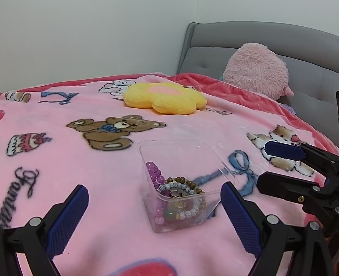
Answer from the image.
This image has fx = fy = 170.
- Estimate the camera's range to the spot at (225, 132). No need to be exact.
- 428 mm.
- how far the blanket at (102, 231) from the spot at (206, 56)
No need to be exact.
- 1376 mm.
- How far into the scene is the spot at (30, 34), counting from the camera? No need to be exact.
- 663 mm.
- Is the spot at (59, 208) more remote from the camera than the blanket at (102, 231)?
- No.
